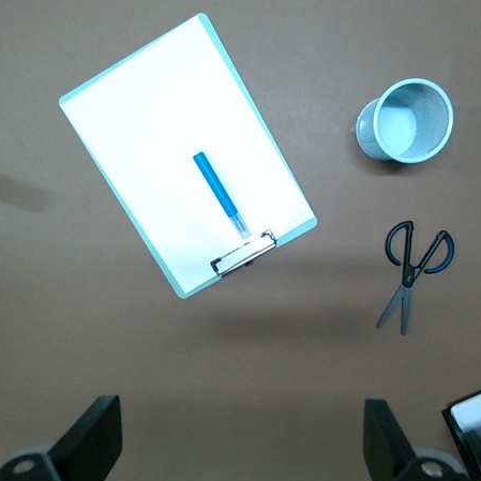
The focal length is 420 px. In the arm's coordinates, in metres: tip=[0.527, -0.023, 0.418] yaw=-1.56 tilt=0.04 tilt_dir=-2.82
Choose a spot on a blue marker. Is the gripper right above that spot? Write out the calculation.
Blue marker: pixel (203, 163)
Going straight down, the gripper lands at: (258, 255)
Gap right in the picture: about -0.071 m
Gap up in the picture: about 0.124 m
Picture right, in the arm's axes = (cos(yaw), sin(yaw)) = (cos(-1.56), sin(-1.56)) = (0.011, -1.000)
Picture up, in the arm's axes = (-sin(yaw), cos(yaw)) = (1.000, 0.011)
Move = gap right * picture right + gap up * picture up = -0.071 * (0.011, -1.000) + 0.124 * (1.000, 0.011) = (0.123, 0.072) m
Target = tip + move = (0.527, -0.023) + (0.123, 0.072) = (0.650, 0.049) m
Distance to move = sqrt(0.123^2 + 0.072^2) = 0.143 m
Lined up (within 0.02 m)? 0.143 >= 0.02, so no
